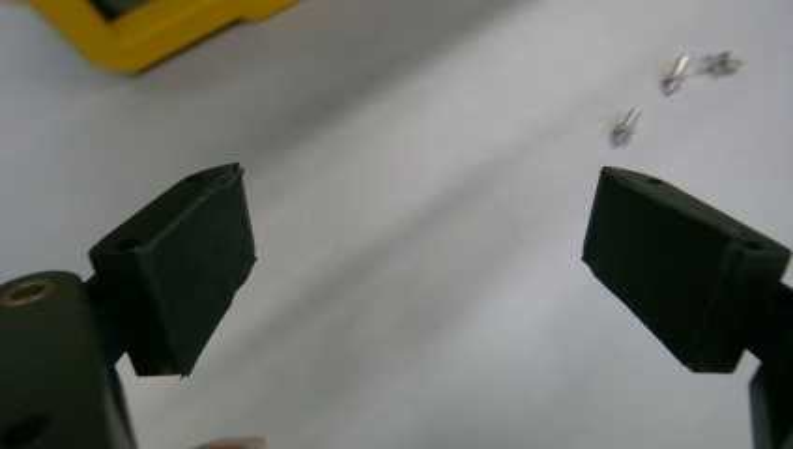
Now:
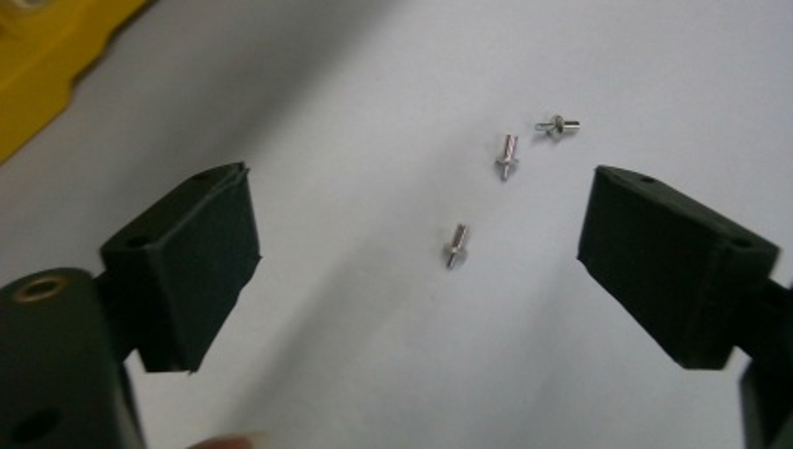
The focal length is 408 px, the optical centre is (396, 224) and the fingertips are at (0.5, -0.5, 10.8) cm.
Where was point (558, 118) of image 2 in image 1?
[725, 54]
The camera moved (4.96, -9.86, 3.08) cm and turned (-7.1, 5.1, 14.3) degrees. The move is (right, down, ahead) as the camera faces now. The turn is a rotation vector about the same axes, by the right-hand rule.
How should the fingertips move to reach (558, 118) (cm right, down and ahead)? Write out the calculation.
Match in image 1: (725, 54)
Lens distortion: small
Without the rotation = (725, 54) rotated by (7.1, -5.1, -14.3) degrees = (633, -70)
Parallax in y = -70 - 118 = -188 px
Pixels from centre = -70 - 224 = -294 px
Depth = (focal length * move down - pixels from centre * move ahead) / parallax = (408 * (-9.86) - (-294) * 3.08) / (-188) = (-4022.88 - (-905.52)) / (-188) = -3117.36 / (-188) = 16.6 cm
Right of the camera = (x - centre x) * depth / focal length = (558 - 396) * 16.6 / 408 = 6.6 cm
Down from the camera = (y - centre y) * depth / focal length = (118 - 224) * 16.6 / 408 = -4.3 cm
From the fingertips = (right, down, depth) - fingertips = (6.6, -4.3, 16.6) - (0.5, -0.5, 10.8) = (6.1, -3.8, 5.8) cm
Would closing now pinch that exact spot? no
